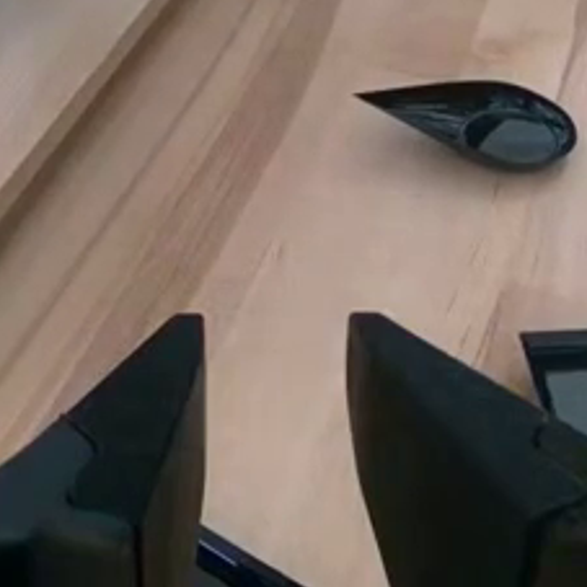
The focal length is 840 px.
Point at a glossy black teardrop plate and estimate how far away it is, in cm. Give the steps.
Position in the image: (505, 128)
Edges: (453, 146), (485, 82)
Span in the image = sqrt((485 - 453)^2 + (146 - 82)^2) = 72 px
True span: about 3.3 cm
Depth = focal length * true span / span in the image = 840 * 3.3 / 72 = 38.5 cm
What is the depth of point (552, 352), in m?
0.30
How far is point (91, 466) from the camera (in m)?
0.07
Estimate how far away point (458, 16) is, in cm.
43.7
